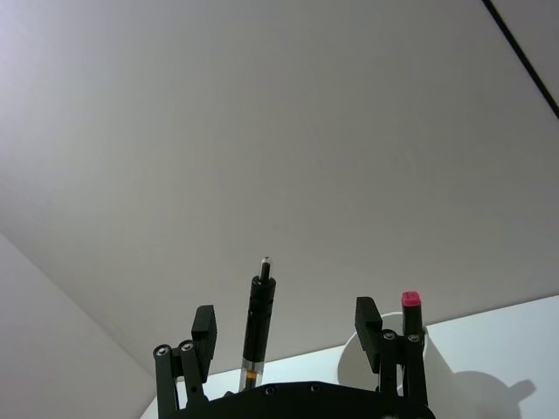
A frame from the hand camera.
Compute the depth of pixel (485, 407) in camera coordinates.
12.3 in
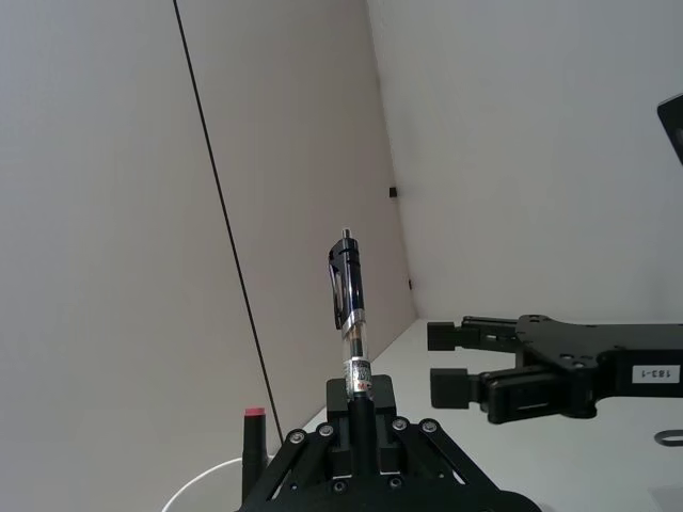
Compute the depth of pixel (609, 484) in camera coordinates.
15.3 in
